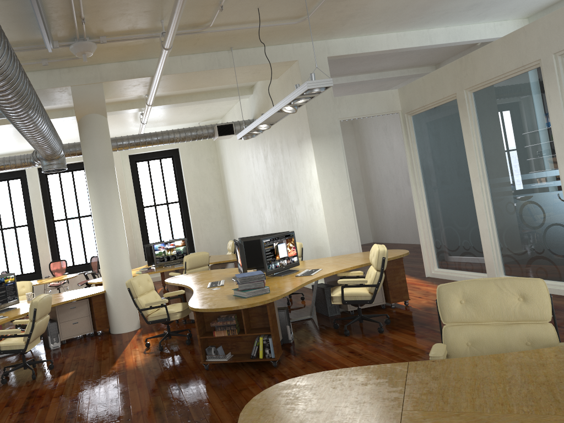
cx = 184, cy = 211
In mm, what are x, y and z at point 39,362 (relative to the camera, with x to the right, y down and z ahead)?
(-1936, 2018, 6520)

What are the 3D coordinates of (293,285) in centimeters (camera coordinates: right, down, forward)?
(128, 86, 574)

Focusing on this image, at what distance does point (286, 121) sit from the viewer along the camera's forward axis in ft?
31.0

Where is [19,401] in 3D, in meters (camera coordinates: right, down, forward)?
(-1.83, 2.11, 5.41)

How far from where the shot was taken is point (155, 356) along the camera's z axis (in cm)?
640

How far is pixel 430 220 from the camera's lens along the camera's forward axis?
8.56m

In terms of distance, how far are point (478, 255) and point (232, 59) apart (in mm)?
5026

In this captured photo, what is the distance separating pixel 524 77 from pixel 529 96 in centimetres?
25

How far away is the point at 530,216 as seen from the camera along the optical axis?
653 cm

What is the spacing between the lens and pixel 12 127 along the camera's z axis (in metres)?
10.6

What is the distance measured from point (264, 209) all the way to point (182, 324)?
4452 mm

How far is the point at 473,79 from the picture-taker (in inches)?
277

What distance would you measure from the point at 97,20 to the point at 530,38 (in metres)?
5.43

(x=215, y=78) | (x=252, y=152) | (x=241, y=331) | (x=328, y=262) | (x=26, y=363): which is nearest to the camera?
(x=241, y=331)

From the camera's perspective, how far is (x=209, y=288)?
6.56 metres

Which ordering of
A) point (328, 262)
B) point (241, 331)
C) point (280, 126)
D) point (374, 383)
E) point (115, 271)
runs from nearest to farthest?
point (374, 383) < point (241, 331) < point (328, 262) < point (115, 271) < point (280, 126)

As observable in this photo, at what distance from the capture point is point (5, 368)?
659 centimetres

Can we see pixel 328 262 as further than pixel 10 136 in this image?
No

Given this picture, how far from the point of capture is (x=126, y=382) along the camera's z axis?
548 cm

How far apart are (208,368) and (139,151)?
1029 centimetres

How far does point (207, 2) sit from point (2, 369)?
5.79 meters

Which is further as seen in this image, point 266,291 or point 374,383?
point 266,291

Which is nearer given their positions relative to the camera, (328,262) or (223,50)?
(328,262)
